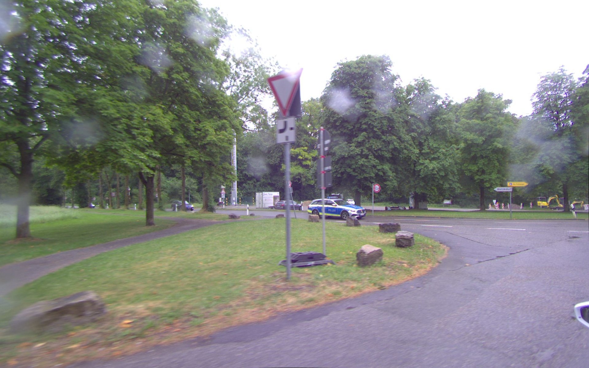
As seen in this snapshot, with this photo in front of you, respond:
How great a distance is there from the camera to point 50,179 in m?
67.6

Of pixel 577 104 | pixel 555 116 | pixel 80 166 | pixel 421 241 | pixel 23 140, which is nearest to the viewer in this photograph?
pixel 421 241

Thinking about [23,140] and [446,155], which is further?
[446,155]

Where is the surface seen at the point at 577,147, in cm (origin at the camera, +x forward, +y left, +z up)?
(2891, -2682, 353)

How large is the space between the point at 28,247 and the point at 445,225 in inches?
669

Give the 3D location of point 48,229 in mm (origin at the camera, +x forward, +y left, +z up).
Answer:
(16571, 13629, -2275)

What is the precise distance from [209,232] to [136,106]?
746cm

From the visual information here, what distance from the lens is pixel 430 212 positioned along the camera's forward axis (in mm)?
25296

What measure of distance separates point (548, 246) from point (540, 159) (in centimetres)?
2595

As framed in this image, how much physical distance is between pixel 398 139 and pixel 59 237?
90.0 feet

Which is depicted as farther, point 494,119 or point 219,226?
point 494,119

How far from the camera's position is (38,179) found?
78316mm

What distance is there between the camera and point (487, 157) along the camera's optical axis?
31.8 m

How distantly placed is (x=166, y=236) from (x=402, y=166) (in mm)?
28932

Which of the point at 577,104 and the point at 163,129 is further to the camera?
the point at 577,104

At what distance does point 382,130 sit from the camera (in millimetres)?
29535

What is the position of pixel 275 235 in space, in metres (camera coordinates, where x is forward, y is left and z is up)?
(11.45, 0.79, -1.80)

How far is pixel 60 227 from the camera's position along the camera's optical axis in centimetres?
1736

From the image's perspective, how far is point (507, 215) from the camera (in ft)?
70.0

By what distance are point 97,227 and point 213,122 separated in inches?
357

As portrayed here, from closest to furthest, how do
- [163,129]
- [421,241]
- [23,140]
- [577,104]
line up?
[421,241], [23,140], [163,129], [577,104]

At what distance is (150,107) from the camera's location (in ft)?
50.9

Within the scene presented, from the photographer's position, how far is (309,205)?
24.3 meters
